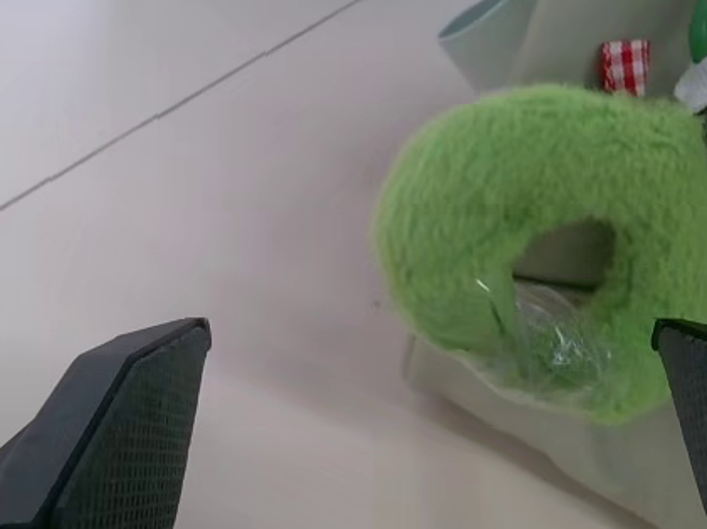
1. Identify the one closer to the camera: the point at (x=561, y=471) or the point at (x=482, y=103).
the point at (x=482, y=103)
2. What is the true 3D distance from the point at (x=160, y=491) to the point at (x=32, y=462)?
2.1 centimeters
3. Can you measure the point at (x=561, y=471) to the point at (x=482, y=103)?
12.1 centimeters
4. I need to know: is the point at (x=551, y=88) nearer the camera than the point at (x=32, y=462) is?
no
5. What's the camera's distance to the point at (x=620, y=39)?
12.5 centimeters
